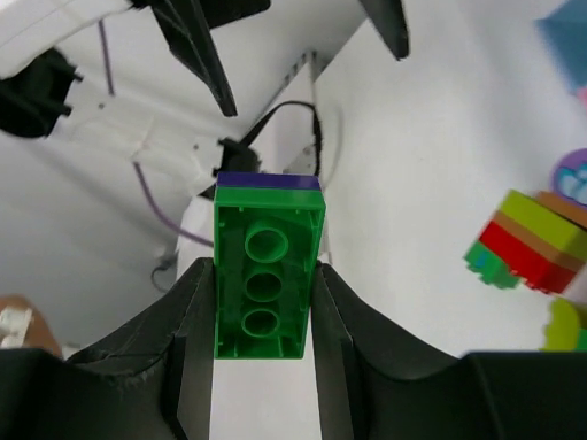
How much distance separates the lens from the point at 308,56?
83.9cm

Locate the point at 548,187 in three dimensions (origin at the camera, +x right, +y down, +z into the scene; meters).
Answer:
(0.200, -0.025, 0.361)

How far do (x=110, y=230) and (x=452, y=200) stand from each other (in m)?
1.111

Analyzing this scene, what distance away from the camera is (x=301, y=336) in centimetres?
14.8

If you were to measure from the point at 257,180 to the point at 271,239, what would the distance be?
1.8 centimetres

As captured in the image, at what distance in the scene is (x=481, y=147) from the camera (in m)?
0.430

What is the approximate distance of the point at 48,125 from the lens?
0.458 metres

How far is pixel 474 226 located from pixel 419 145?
5.20 inches

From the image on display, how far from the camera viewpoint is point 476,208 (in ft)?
1.365

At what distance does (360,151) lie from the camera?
1.983 ft

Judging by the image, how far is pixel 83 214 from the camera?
4.084ft

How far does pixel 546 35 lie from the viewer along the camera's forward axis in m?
0.314

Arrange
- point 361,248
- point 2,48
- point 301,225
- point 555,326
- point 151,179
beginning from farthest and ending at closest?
point 151,179 → point 361,248 → point 2,48 → point 555,326 → point 301,225

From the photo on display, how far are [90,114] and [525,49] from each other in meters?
0.441

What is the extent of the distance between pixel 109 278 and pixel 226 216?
1.495 m

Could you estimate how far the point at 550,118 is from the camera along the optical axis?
14.77 inches

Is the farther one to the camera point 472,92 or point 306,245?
point 472,92

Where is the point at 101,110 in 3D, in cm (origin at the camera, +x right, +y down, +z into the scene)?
(-21.2, -12.1, 48.6)

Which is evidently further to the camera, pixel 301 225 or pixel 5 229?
pixel 5 229

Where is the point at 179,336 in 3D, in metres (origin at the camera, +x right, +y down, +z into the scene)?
(-0.021, 0.022, 0.084)

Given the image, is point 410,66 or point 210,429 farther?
point 210,429

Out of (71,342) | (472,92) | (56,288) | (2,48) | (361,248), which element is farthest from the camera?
(71,342)

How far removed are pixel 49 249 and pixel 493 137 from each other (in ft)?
4.312
